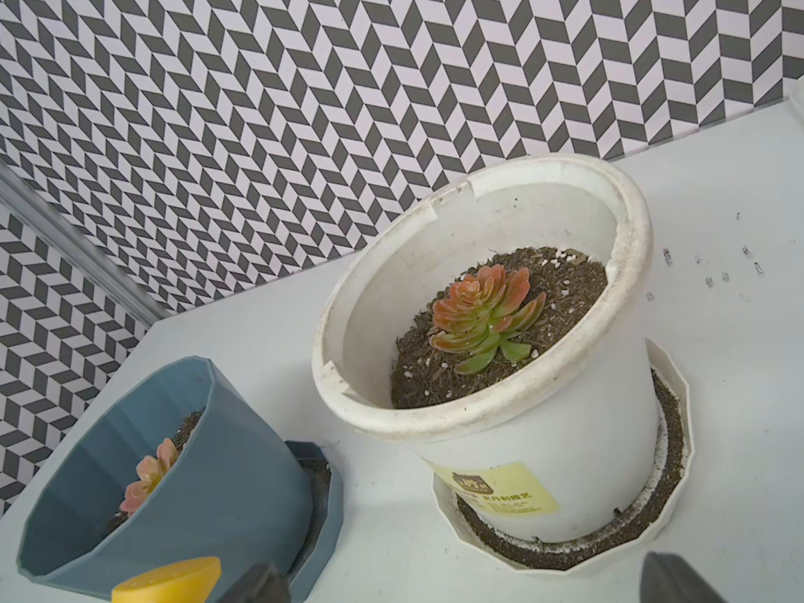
Prompt: I need to center on the blue pot at pixel (228, 505). Shift left or right?
Response: Left, that's it.

Prompt: How far ahead of your fingertips is the blue pot at pixel (228, 505), counting only the way the gripper faces?
Response: About 134 millimeters, forward only.

Prompt: The white pot at pixel (544, 441), left or right of the fingertips, and how much?
Response: Should be 44 millimeters to the right.

Prompt: If the gripper moves 200 millimeters in the direction it points, is it still short of the white pot at pixel (544, 441), or not?
Response: no

